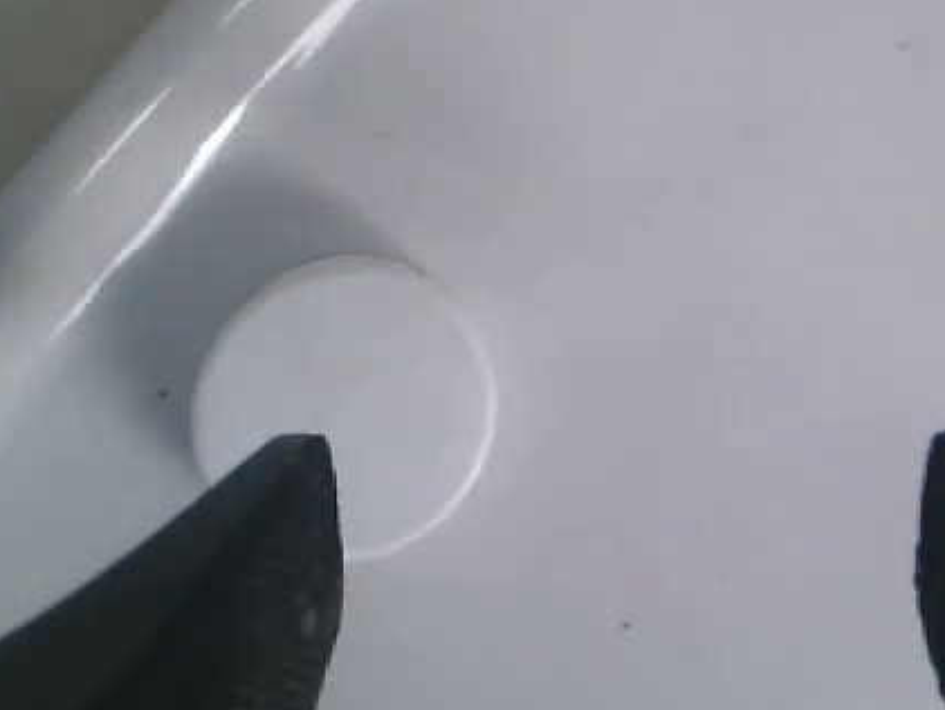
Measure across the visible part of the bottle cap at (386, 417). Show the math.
Real span ~ 4.0 cm
Edge pixels: (226, 326), (481, 472)
Apparent span = sqrt((481 - 226)**2 + (472 - 326)**2) = 294 px
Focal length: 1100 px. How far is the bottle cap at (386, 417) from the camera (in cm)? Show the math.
Distance from the camera = focal length * real span / apparent span = 1100 * 4.0 / 294 = 15.0 cm
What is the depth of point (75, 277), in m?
0.15
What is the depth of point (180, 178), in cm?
15.0
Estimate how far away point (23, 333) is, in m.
0.14
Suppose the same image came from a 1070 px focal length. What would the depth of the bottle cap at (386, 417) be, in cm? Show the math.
Distance from the camera = focal length * real span / apparent span = 1070 * 4.0 / 294 = 14.6 cm
